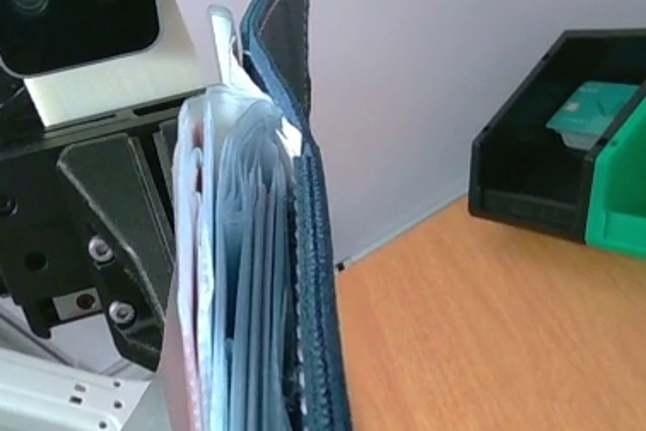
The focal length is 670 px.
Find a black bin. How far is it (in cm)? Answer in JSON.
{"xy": [528, 180], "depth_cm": 62.2}
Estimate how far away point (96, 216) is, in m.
0.163
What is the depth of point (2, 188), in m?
0.183
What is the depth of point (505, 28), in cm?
64.3
